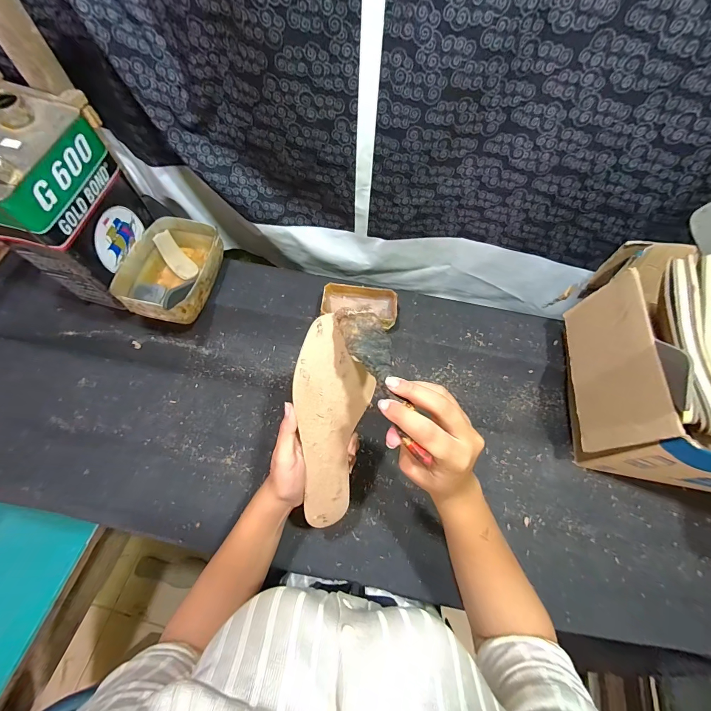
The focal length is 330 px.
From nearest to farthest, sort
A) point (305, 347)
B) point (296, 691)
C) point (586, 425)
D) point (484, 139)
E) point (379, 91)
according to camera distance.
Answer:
1. point (296, 691)
2. point (305, 347)
3. point (586, 425)
4. point (379, 91)
5. point (484, 139)

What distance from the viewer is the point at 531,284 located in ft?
2.519

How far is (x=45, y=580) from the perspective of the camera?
2.003 feet

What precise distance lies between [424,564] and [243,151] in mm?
740

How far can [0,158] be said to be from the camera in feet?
1.178

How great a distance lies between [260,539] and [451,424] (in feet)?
0.795

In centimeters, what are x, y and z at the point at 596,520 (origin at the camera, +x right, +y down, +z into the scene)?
(33.8, 23.1, 45.7)

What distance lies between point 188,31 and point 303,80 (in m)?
0.172

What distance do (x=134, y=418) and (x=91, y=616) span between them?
3.272 ft

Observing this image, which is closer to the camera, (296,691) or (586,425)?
(296,691)

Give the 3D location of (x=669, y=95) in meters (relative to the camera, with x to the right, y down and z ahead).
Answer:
(0.425, -0.352, 0.441)

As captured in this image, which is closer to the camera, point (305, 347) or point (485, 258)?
point (305, 347)

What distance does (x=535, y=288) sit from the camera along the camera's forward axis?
2.549 feet

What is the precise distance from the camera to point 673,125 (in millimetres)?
465

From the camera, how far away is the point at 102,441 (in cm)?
47.6

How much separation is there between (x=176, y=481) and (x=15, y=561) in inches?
18.95

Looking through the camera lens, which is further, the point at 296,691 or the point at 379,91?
the point at 379,91

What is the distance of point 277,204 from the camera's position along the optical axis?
695 millimetres

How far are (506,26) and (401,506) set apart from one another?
0.638 meters

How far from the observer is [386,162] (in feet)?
1.863

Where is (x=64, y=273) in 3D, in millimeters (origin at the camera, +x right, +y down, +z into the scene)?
(-434, -122, 487)

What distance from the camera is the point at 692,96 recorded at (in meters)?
0.435

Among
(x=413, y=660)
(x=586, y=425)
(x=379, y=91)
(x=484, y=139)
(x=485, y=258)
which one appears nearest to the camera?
(x=413, y=660)
